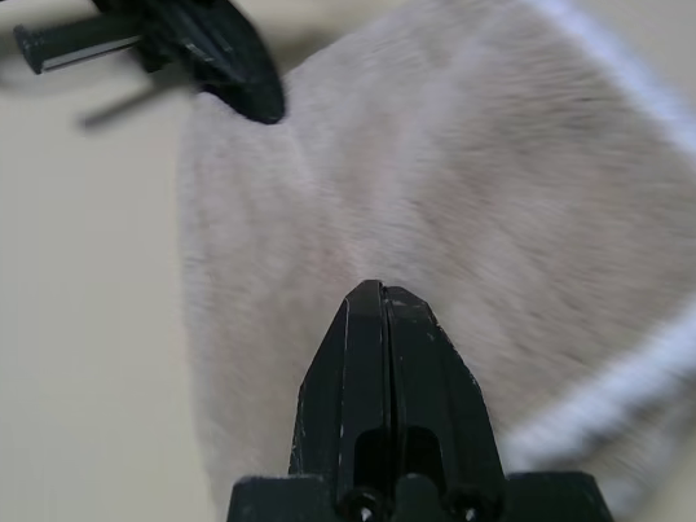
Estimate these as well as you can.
Given pixel (294, 123) and pixel (422, 466), the farther one from the lens is pixel (294, 123).
In terms of distance to the camera, between pixel (282, 3) and pixel (66, 500) the larger belongs to pixel (282, 3).
The camera is separated from pixel (88, 455) by 12 cm.
